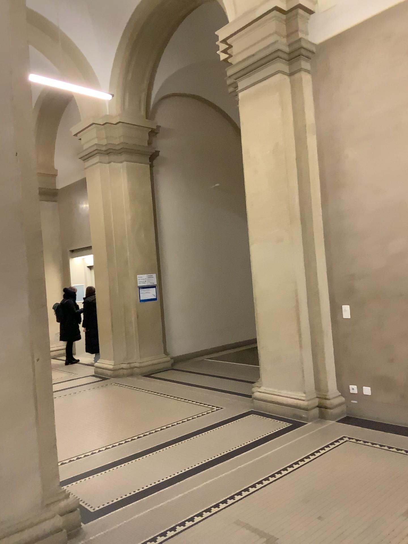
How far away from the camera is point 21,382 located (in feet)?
9.41

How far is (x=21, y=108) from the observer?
3074mm

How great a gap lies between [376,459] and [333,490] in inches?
27.5

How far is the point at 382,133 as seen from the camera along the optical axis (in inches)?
184

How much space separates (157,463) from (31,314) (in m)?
1.94

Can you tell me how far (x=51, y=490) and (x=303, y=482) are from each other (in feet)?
6.10

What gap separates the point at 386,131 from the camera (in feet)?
15.2

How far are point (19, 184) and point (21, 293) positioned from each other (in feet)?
2.31

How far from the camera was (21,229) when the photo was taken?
2.94 meters

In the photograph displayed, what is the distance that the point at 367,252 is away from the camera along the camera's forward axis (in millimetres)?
4809

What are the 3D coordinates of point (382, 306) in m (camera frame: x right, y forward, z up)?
(1.87, 4.70, -0.42)

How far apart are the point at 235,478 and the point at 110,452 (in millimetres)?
1377

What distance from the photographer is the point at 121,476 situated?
3840 mm

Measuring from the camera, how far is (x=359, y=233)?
4.87 m

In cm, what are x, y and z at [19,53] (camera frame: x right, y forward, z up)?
(-126, 310, 146)

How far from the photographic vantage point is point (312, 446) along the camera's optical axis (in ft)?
13.7

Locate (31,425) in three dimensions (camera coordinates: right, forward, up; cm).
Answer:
(-110, 291, -102)
